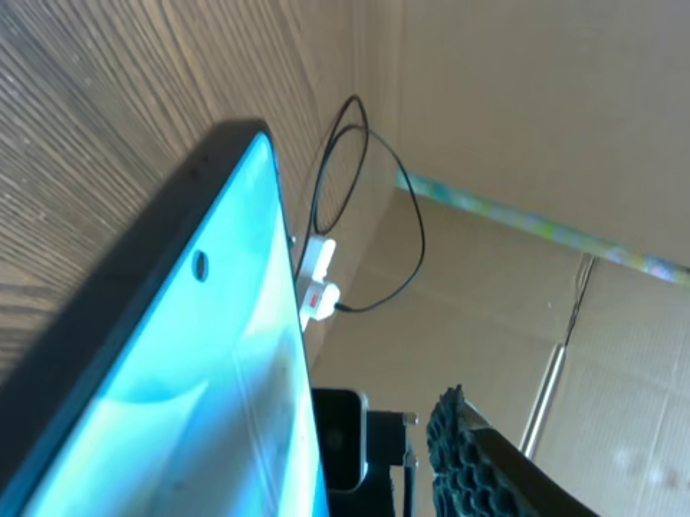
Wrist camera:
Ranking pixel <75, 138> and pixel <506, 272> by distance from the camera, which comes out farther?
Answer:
pixel <506, 272>
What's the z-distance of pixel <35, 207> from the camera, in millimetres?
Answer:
213 mm
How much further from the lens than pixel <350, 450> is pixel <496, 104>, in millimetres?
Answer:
576 mm
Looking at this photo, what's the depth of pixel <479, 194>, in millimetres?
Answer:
1032 mm
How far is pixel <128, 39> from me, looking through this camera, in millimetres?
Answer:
230 mm
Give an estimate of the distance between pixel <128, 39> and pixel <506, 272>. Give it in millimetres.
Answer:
924 mm
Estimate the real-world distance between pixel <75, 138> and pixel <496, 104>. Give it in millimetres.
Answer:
693 mm
